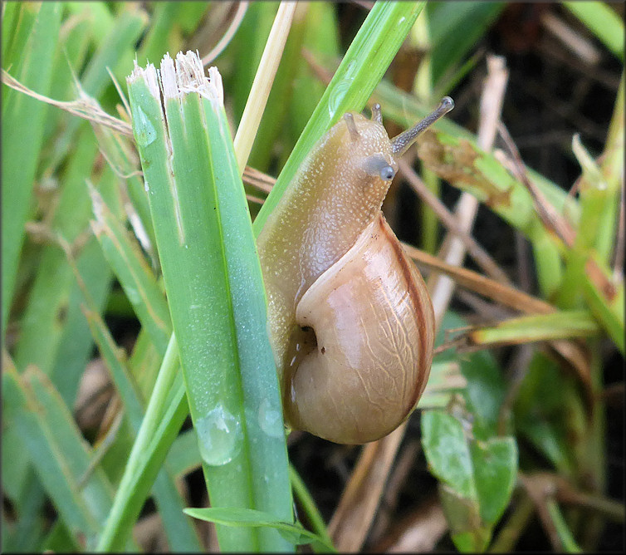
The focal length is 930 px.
Side to side, the width of the cut grass blade seen at (x=214, y=292) is about 0.2 inches.
The camera is separated from the water droplet seen at (x=218, y=436) by 2.2 inches.
